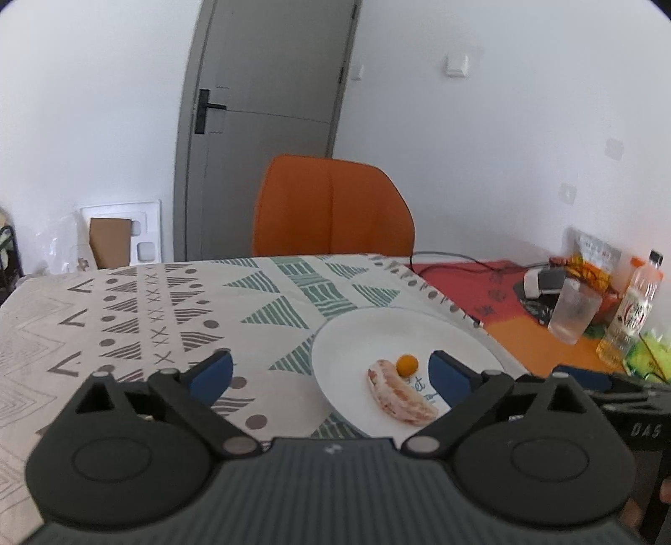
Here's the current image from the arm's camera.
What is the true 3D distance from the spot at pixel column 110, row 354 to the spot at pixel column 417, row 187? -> It's about 119.2 centimetres.
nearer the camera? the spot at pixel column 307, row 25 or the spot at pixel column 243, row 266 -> The spot at pixel column 243, row 266, by the look of it.
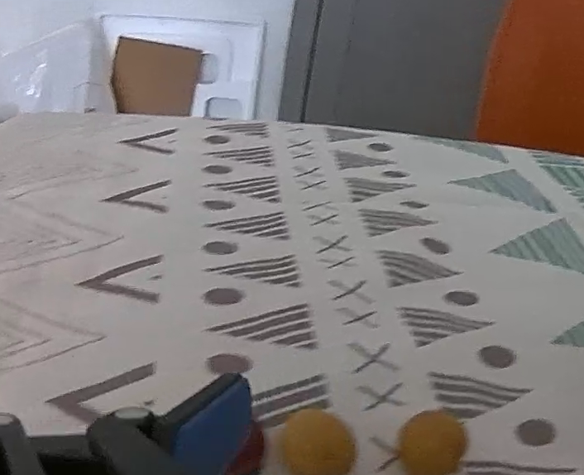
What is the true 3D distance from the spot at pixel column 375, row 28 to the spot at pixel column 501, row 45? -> It's about 100.7 centimetres.
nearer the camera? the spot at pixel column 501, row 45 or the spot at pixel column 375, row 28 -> The spot at pixel column 501, row 45, by the look of it.
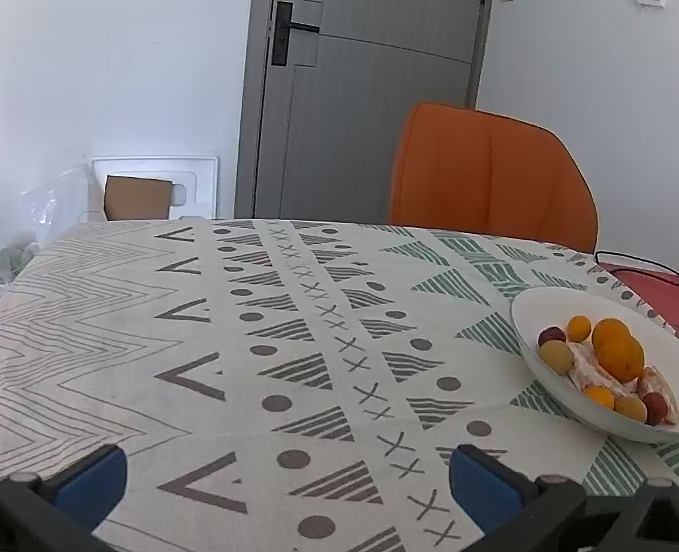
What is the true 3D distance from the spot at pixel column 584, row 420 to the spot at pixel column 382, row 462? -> It's about 15.9 centimetres.
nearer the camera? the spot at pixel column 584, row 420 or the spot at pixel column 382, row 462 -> The spot at pixel column 382, row 462, by the look of it.
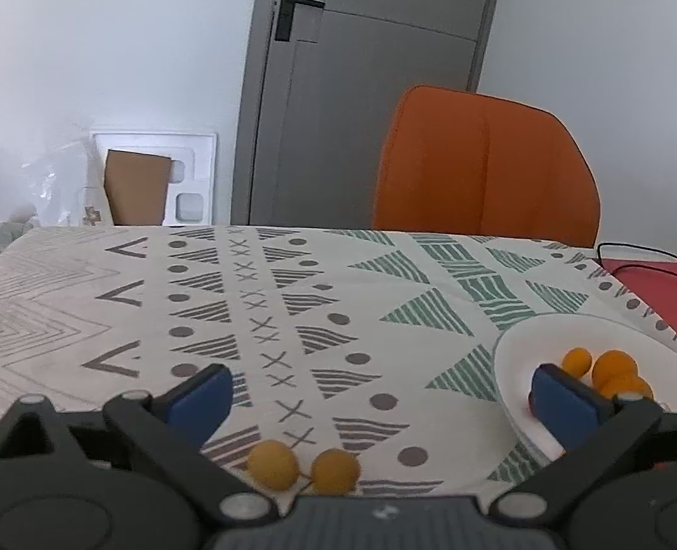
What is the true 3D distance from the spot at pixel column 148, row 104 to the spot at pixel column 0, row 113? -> It's about 59.8 centimetres.
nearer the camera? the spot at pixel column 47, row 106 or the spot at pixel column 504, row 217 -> The spot at pixel column 504, row 217, by the look of it.
